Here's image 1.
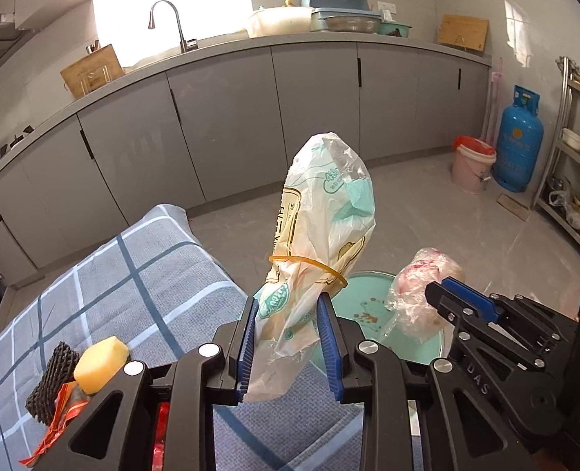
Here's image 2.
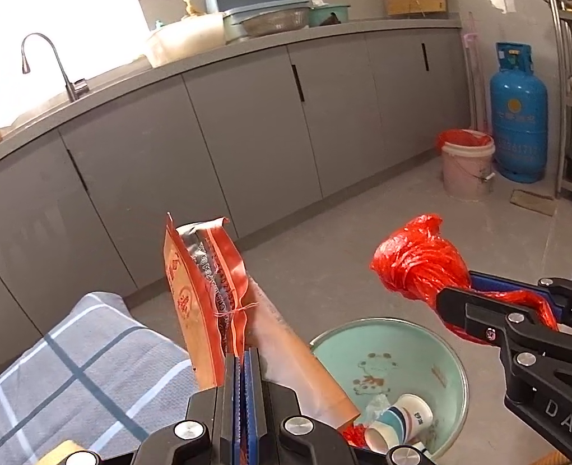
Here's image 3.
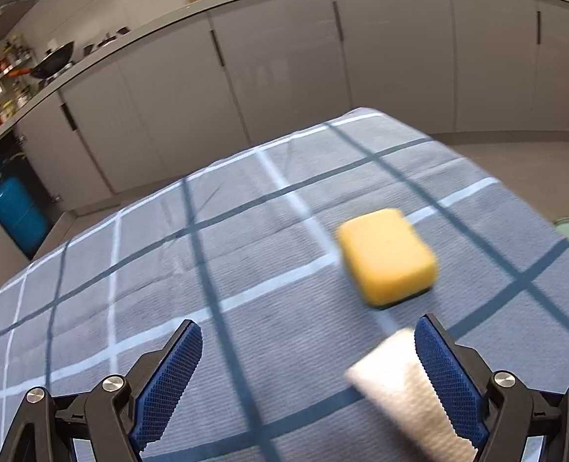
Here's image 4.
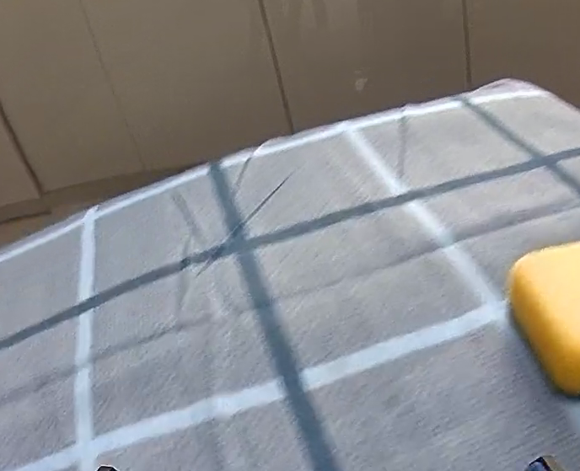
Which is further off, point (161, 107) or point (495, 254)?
point (161, 107)

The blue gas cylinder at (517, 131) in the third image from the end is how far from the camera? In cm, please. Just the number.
128

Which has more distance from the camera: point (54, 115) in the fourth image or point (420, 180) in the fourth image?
point (54, 115) in the fourth image

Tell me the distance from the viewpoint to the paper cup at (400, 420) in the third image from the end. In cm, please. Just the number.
41

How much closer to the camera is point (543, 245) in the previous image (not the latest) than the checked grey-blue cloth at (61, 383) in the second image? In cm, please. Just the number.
12

